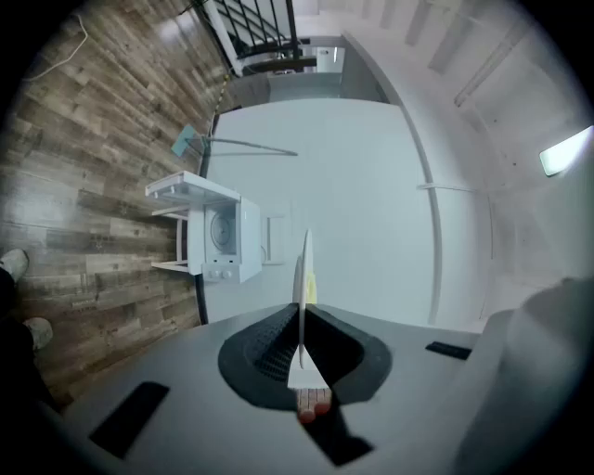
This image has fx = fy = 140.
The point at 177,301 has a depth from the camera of 82.7 cm.
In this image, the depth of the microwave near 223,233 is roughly 82.5 cm.
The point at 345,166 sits 101.6 cm from the camera.
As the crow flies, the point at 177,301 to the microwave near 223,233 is 68.7 cm.
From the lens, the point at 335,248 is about 99.4 cm away.
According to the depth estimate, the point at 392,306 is 93.6 cm from the camera.
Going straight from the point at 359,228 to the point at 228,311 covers 123.3 cm.
